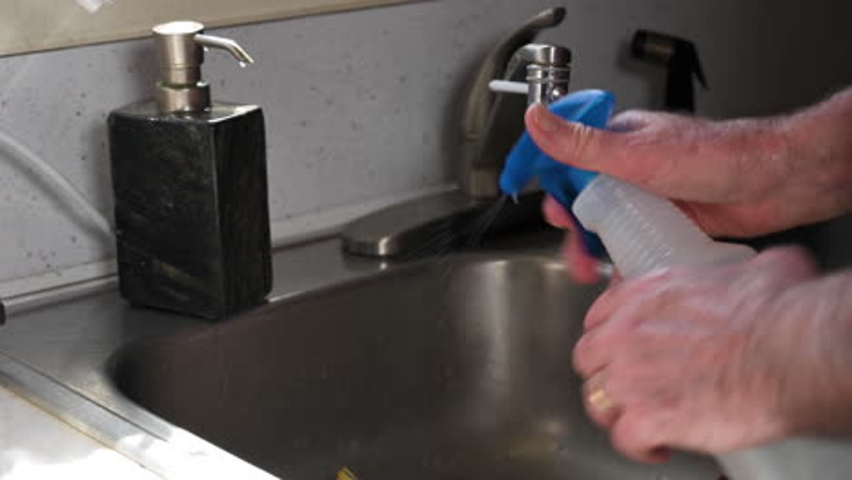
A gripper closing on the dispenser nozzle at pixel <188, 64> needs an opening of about 6 centimeters.
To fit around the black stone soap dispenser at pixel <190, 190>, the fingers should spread 9 centimeters.
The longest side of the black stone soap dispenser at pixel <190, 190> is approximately 19 centimeters.
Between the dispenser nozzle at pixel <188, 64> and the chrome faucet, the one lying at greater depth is the chrome faucet.
